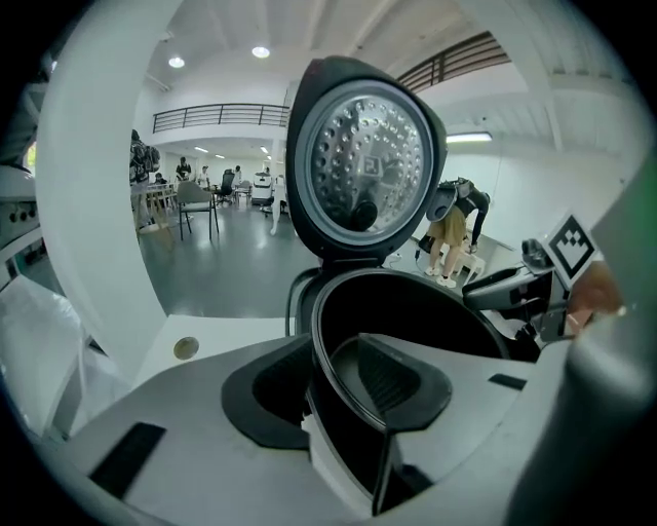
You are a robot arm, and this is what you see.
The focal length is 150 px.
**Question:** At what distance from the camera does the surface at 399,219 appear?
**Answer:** Around 10.0 inches.

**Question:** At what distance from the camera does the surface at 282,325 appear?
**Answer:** Around 13.4 inches.

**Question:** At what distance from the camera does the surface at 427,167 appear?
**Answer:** Around 8.4 inches.

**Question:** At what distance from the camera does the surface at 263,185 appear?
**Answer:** Around 157.3 inches.

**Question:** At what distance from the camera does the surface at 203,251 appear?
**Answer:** Around 63.3 inches.

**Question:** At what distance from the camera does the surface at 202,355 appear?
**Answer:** Around 8.7 inches.

